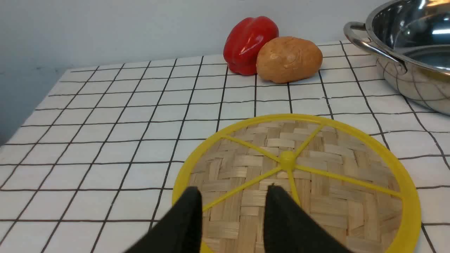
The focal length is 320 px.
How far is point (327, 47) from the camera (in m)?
0.530
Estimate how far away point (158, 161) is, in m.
0.360
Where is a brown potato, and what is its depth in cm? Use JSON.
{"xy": [289, 54], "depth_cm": 42.1}
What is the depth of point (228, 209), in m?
0.269
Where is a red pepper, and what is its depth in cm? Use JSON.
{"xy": [255, 30], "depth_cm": 45.6}
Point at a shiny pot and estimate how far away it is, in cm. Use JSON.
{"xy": [406, 25], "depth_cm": 46.2}
